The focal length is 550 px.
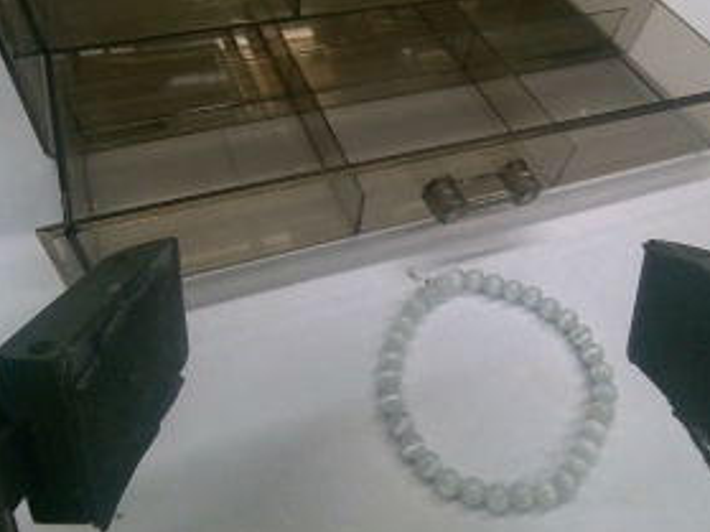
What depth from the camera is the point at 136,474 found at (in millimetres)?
123

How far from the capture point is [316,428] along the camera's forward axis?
0.437 ft

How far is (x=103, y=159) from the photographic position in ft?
0.576

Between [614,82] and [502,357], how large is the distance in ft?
0.467

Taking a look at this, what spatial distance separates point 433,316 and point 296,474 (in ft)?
0.185

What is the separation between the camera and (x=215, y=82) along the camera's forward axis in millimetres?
200

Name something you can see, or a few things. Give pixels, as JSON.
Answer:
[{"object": "bracelet", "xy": [497, 385]}, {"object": "pulled-out drawer", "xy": [410, 146]}]

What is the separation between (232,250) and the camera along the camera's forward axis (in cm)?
15.0

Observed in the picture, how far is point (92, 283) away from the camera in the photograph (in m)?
0.077

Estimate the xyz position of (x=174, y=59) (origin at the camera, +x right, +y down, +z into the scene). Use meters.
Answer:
(-0.067, -0.077, 0.204)

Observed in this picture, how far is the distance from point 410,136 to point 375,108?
0.019 meters

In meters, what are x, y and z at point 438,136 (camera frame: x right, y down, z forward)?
(0.030, -0.047, 0.198)

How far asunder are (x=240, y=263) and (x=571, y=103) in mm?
146

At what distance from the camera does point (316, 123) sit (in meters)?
0.177

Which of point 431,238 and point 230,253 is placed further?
point 431,238

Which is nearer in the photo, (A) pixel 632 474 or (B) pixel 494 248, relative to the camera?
(A) pixel 632 474

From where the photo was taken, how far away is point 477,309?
0.517 ft

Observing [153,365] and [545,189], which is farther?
[545,189]
